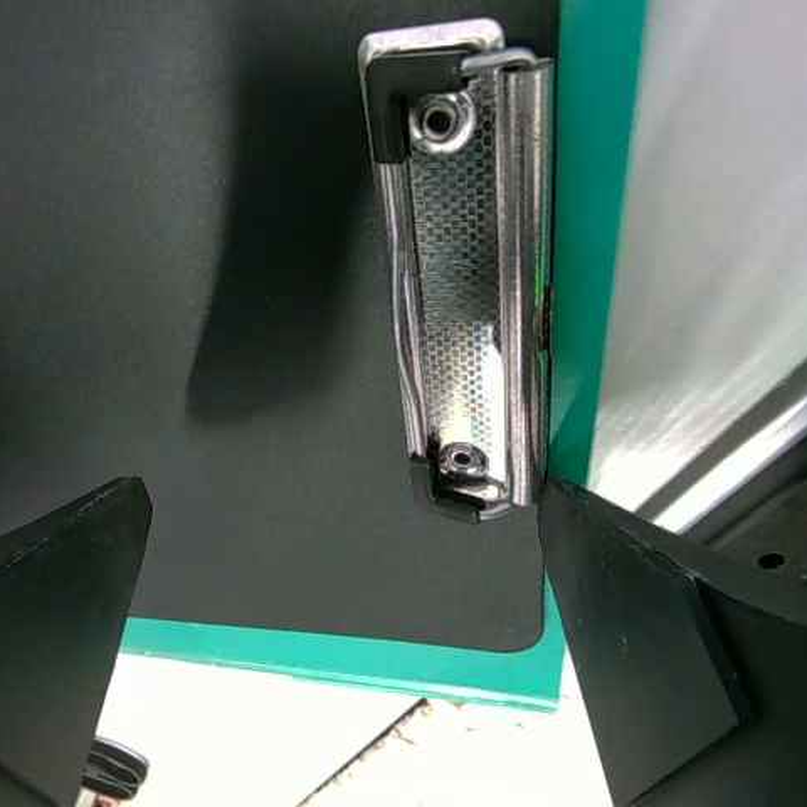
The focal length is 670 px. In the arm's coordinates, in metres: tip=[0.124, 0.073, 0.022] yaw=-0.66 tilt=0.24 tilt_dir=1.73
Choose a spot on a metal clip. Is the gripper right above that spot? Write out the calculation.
Metal clip: pixel (456, 100)
Spot straight below the gripper: (353, 443)
Offset right in the picture ≈ 0.018 m
Offset up in the picture ≈ 0.081 m
Picture right, in the arm's axes = (cos(yaw), sin(yaw)) = (cos(-0.66), sin(-0.66)) = (0.790, -0.613)
Picture up, in the arm's axes = (-sin(yaw), cos(yaw)) = (0.613, 0.790)
Move = offset right · picture right + offset up · picture up = 0.018 · (0.790, -0.613) + 0.081 · (0.613, 0.790) = (0.064, 0.053) m
Target = tip + move = (0.124, 0.073) + (0.064, 0.053) = (0.188, 0.126) m
Distance to move = √(0.064² + 0.053²) = 0.083 m
Lined up (within 0.02 m)? 0.083 ≥ 0.02, so no
